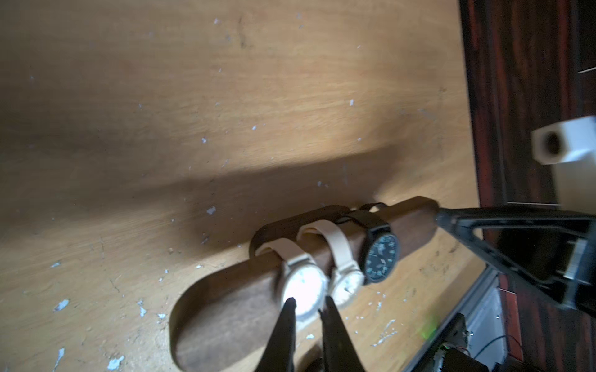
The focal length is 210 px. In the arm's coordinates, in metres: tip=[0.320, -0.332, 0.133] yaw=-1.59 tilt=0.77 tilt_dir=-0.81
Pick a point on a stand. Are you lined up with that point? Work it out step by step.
Stand: at (225, 309)
Going straight down, the gripper lands at: (282, 288)
Error right in the image ~ -0.028 m
Error up in the image ~ -0.006 m
Image right, in the arm's axes = (cos(yaw), sin(yaw)) = (cos(-1.59), sin(-1.59)) = (-0.019, -1.000)
Image up, in the arm's axes = (-sin(yaw), cos(yaw)) = (1.000, -0.019)
Move = error right * image right + error up * image up = -0.028 * (-0.019, -1.000) + (-0.006) * (1.000, -0.019) = (-0.005, 0.028) m
New position = tip + move = (0.320, -0.332) + (-0.005, 0.028) = (0.315, -0.304) m
Length of the move = sqrt((-0.005)**2 + 0.028**2) = 0.028 m
Lined up (within 0.02 m)? 0.028 >= 0.02, so no
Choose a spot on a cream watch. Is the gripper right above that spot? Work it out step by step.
Cream watch: at (303, 289)
Going straight down, the gripper lands at: (282, 288)
Error right in the image ~ 0.013 m
Error up in the image ~ -0.002 m
Image right, in the arm's axes = (cos(yaw), sin(yaw)) = (cos(-1.59), sin(-1.59)) = (-0.019, -1.000)
Image up, in the arm's axes = (-sin(yaw), cos(yaw)) = (1.000, -0.019)
Move = error right * image right + error up * image up = 0.013 * (-0.019, -1.000) + (-0.002) * (1.000, -0.019) = (-0.002, -0.013) m
New position = tip + move = (0.320, -0.332) + (-0.002, -0.013) = (0.318, -0.345) m
Length of the move = sqrt((-0.002)**2 + (-0.013)**2) = 0.013 m
Lined up (within 0.02 m)? 0.013 < 0.02, so yes
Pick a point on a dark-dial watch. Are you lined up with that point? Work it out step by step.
Dark-dial watch: at (382, 258)
Going straight down, the gripper lands at: (282, 288)
Error right in the image ~ 0.087 m
Error up in the image ~ 0.003 m
Image right, in the arm's axes = (cos(yaw), sin(yaw)) = (cos(-1.59), sin(-1.59)) = (-0.019, -1.000)
Image up, in the arm's axes = (-sin(yaw), cos(yaw)) = (1.000, -0.019)
Move = error right * image right + error up * image up = 0.087 * (-0.019, -1.000) + 0.003 * (1.000, -0.019) = (0.001, -0.087) m
New position = tip + move = (0.320, -0.332) + (0.001, -0.087) = (0.321, -0.419) m
Length of the move = sqrt(0.001**2 + (-0.087)**2) = 0.087 m
Lined up (within 0.02 m)? 0.087 >= 0.02, so no
